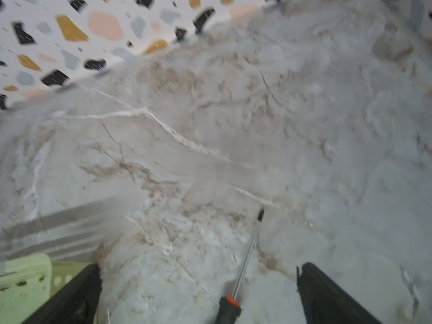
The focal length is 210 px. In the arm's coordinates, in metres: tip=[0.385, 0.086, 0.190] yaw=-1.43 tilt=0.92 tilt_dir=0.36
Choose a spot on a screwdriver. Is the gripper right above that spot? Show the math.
Screwdriver: pixel (242, 267)
Going straight down, the gripper lands at: (237, 261)
Error right in the image ≈ 0.006 m
Error up in the image ≈ -0.007 m
Image right, in the arm's axes = (cos(yaw), sin(yaw)) = (cos(-1.43), sin(-1.43)) = (0.140, -0.990)
Image up, in the arm's axes = (-sin(yaw), cos(yaw)) = (0.990, 0.140)
Move = error right × image right + error up × image up = 0.006 × (0.140, -0.990) + (-0.007) × (0.990, 0.140) = (-0.006, -0.007) m
Target = tip + move = (0.385, 0.086) + (-0.006, -0.007) = (0.379, 0.079) m
Length of the move = √((-0.006)² + (-0.007)²) = 0.009 m
Lined up (within 0.02 m)? 0.009 < 0.02, so yes
